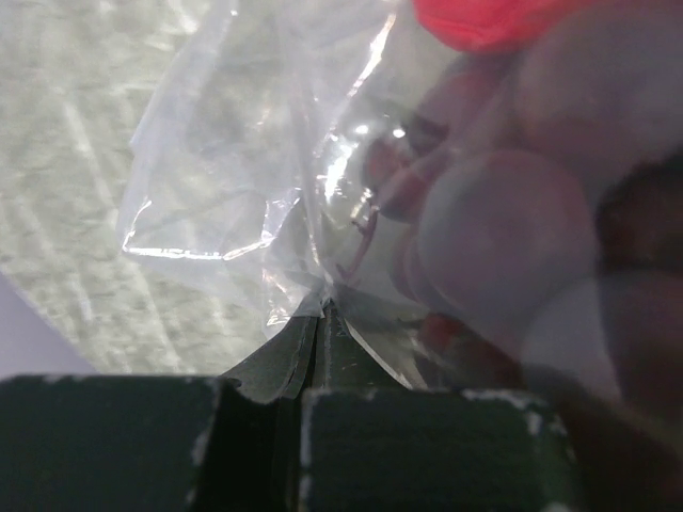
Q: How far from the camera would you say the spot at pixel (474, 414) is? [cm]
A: Maybe 3.2 cm.
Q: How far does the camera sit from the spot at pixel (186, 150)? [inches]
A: Close to 5.2 in.
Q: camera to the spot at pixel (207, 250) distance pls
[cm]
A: That's 15.6 cm.
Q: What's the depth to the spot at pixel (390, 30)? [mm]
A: I'd say 94 mm.
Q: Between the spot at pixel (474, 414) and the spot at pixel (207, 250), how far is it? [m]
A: 0.138 m
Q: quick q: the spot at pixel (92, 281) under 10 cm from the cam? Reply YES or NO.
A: NO
